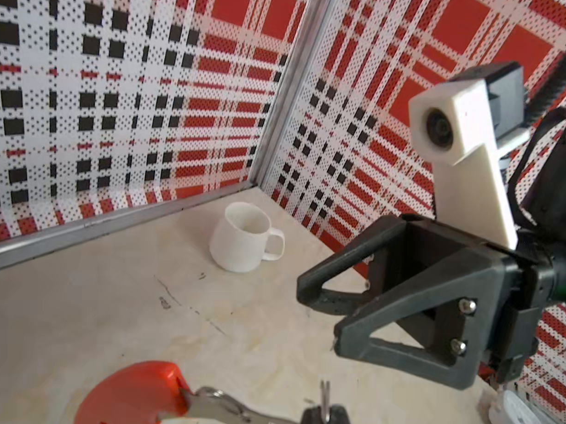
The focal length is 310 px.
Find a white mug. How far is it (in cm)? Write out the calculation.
Pixel: (242, 237)
Opposite edges: (216, 264), (268, 217)
Size in the image = √((268 - 216)² + (264 - 217)²) = 70 px
Physical size ≈ 11.7 cm
Distance from the camera = focal length · physical size / size in the image = 310 · 11.7 / 70 = 51.8 cm
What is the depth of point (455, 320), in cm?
15.2
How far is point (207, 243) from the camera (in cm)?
56.9
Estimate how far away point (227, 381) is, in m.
0.413
